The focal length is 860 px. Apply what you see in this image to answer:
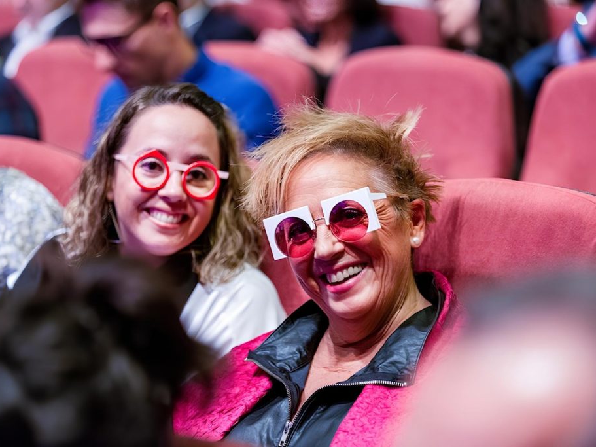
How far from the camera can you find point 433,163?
8.78 ft

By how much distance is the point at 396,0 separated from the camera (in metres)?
4.04

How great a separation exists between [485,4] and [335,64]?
627 millimetres

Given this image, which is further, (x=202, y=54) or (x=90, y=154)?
(x=202, y=54)

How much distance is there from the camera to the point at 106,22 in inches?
106

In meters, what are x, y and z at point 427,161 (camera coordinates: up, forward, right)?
(0.18, 2.58, 0.39)

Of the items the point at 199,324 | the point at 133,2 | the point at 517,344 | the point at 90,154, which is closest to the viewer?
the point at 517,344

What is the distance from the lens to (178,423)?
1549 millimetres

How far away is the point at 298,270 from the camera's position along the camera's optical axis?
155 centimetres

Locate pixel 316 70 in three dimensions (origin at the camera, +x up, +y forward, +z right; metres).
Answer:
(0.60, 3.34, 0.07)

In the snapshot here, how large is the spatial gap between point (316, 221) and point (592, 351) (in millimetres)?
993

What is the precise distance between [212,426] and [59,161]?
105 centimetres

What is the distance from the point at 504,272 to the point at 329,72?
1.96 meters

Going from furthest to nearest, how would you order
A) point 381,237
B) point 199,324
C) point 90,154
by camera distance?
point 90,154 > point 199,324 > point 381,237

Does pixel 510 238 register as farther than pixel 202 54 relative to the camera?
No

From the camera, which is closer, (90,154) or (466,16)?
(90,154)

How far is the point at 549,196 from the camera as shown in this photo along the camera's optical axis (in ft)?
5.31

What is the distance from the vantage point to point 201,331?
179 centimetres

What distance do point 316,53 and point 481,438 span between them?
3.09 m

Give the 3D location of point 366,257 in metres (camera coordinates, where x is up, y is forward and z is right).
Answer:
(-0.06, 1.52, 0.12)

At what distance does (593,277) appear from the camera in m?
0.63

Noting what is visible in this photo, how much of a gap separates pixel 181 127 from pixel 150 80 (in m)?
0.94

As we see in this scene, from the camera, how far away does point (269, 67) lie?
10.0 ft
